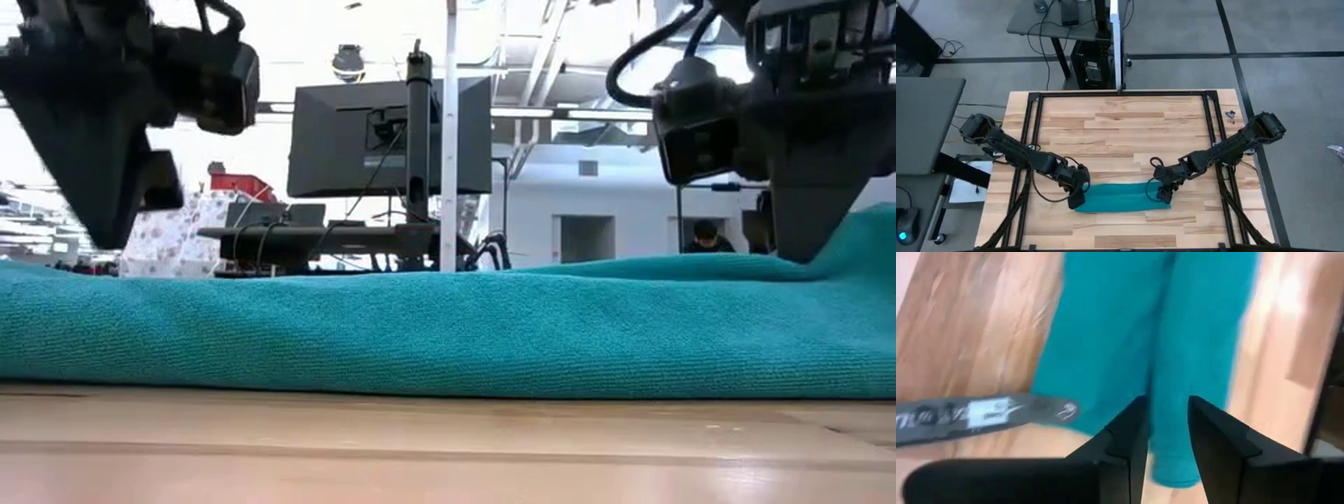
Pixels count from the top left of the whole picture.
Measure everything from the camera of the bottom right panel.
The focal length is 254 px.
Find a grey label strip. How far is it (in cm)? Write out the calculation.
Pixel: (981, 412)
Endpoints: (984, 397), (987, 432)
Apparent size = sqrt((987 - 984)^2 + (432 - 397)^2) = 35 px
Actual size ≈ 1.7 cm
Distance = focal length * actual size / apparent size = 254 * 1.7 / 35 = 12.3 cm
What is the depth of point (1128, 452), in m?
0.061
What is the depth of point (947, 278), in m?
0.130
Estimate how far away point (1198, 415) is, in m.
0.090
